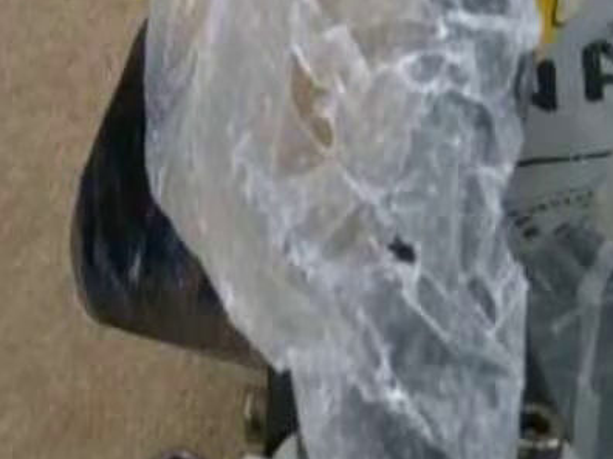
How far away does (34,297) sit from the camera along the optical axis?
1.249 feet

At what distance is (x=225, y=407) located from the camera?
0.383 meters

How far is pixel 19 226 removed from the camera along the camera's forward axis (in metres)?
0.388

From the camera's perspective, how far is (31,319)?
378mm

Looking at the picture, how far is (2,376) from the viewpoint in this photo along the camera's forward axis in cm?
36.8

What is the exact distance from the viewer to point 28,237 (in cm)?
38.8

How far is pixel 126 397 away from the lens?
376mm

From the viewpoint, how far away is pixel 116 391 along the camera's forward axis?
37.6 centimetres
